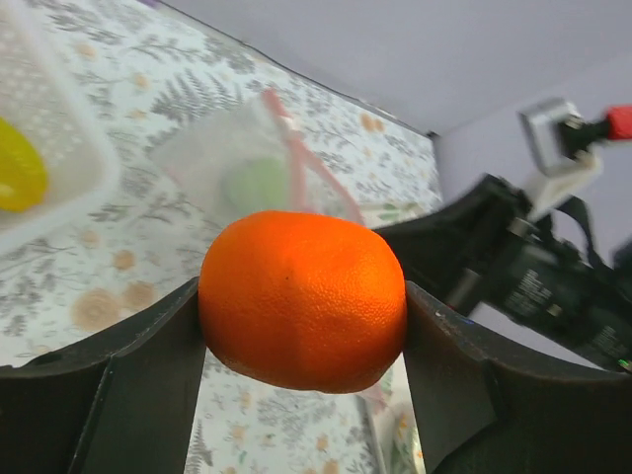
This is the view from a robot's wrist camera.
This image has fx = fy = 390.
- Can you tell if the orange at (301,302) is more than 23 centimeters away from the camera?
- No
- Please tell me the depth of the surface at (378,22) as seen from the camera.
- About 57.7 centimeters
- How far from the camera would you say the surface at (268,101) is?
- About 57.4 centimeters
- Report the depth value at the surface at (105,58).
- About 41.6 centimeters
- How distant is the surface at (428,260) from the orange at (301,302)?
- About 18.5 centimeters
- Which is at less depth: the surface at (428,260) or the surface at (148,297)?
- The surface at (428,260)
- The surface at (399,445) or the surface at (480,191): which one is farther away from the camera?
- The surface at (399,445)
